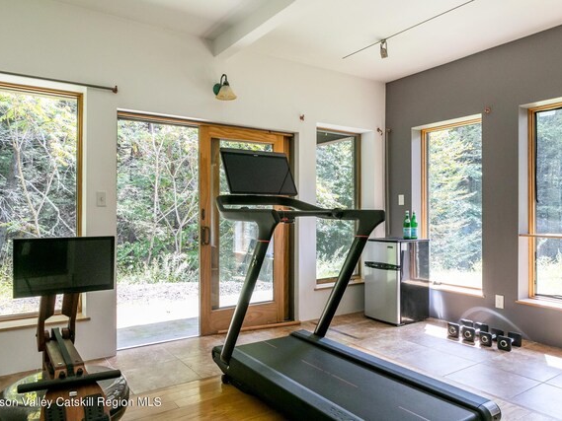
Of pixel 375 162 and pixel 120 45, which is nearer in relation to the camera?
pixel 120 45

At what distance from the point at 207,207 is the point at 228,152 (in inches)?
58.9

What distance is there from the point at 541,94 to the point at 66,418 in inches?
165

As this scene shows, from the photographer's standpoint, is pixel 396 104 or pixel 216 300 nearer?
pixel 216 300

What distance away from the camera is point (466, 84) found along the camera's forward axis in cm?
430

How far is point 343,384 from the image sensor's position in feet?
7.30

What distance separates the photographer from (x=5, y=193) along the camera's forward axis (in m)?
3.27

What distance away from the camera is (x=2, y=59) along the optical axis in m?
3.03

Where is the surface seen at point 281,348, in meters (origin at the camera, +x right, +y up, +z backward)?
(0.01, -0.92, -2.76)

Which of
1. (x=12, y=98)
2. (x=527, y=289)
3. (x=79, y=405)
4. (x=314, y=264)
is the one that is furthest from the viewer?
(x=314, y=264)

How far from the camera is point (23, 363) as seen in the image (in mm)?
3099

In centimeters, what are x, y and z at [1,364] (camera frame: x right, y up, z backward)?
(-200, -110, -303)

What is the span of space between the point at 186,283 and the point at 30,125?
259cm

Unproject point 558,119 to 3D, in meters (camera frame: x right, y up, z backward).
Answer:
(2.54, 0.83, -3.75)

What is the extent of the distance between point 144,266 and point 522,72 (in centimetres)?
455

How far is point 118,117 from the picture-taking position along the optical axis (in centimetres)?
365

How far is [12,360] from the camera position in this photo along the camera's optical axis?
3064mm

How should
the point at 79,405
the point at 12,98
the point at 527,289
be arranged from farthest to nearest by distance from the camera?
the point at 527,289 > the point at 12,98 > the point at 79,405

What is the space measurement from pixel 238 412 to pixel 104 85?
2728mm

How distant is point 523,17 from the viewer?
134 inches

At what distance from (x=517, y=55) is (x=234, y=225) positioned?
3146mm

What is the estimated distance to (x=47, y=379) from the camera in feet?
5.46

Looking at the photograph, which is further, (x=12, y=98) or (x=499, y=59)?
(x=499, y=59)
